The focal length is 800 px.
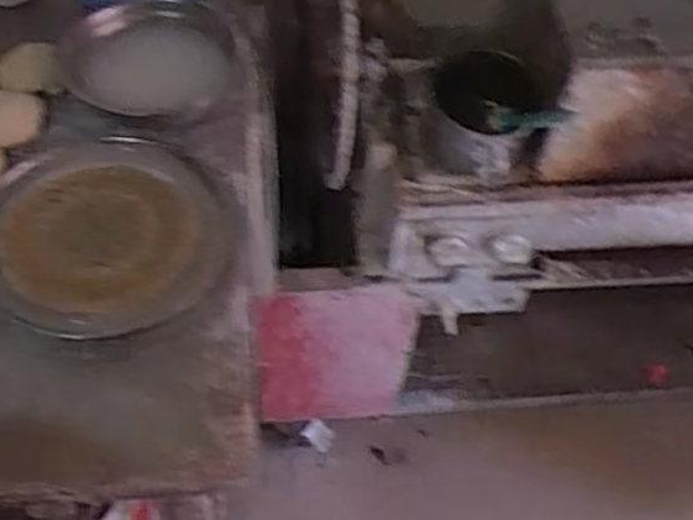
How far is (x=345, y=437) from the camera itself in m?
1.52

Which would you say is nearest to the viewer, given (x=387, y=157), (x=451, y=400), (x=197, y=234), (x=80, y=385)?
(x=80, y=385)

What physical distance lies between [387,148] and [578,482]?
0.81 m

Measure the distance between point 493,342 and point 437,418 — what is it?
0.18m

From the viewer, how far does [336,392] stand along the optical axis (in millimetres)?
1334

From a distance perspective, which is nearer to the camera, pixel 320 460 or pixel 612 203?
pixel 612 203

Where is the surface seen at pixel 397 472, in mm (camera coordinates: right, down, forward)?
(93, 389, 1473)

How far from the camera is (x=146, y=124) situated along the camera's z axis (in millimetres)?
822

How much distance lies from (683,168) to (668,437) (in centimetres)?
63.5

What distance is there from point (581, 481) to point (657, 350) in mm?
279

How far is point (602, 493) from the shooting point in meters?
1.47

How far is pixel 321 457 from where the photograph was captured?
4.876 feet

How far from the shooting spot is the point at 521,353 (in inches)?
58.69

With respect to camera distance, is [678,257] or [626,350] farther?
[626,350]

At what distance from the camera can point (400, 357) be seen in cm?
125.2

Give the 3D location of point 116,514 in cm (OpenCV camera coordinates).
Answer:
(-27.3, 30.2, 94.9)

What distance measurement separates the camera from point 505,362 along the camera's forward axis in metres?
1.49

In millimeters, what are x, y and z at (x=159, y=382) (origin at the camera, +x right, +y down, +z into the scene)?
(-158, 104, 679)

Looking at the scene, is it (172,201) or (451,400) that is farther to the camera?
(451,400)

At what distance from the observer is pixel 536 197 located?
103.3 centimetres

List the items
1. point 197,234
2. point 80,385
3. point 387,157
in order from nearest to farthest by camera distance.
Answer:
1. point 80,385
2. point 197,234
3. point 387,157

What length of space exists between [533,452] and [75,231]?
1019mm

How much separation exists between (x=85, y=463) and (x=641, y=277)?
78.8cm
